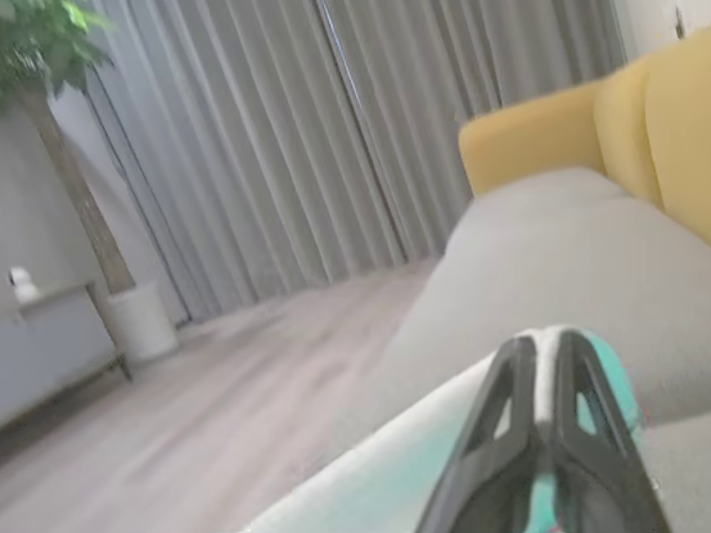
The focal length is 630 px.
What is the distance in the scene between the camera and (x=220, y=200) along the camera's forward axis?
4148mm

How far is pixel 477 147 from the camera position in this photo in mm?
2796

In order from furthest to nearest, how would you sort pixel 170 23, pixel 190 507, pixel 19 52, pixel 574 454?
pixel 170 23
pixel 19 52
pixel 190 507
pixel 574 454

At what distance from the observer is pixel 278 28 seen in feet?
12.573

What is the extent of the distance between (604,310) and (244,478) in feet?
3.754

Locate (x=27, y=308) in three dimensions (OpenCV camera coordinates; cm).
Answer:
(-121.7, 17.2, 284.7)

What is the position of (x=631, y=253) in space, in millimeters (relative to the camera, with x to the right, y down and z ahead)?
(429, -24, 940)

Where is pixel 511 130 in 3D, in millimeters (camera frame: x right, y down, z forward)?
(661, -596, 2723)

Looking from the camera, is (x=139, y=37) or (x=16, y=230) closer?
(x=16, y=230)

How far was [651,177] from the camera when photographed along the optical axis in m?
1.544

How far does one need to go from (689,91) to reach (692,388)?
2.081 feet

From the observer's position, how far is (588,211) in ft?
4.724

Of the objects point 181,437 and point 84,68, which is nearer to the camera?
point 181,437

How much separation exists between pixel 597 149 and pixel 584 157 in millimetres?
64

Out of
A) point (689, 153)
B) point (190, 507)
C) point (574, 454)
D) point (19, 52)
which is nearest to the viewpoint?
point (574, 454)

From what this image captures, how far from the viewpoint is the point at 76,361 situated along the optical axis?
300.0cm

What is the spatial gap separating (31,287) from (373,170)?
1737 millimetres

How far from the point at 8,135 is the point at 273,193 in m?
1.245

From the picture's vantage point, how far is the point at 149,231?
14.143 feet

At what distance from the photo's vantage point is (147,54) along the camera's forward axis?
160.27 inches

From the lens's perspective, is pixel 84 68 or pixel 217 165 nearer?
pixel 84 68

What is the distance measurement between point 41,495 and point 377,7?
2.799 meters

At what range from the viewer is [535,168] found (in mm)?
2717
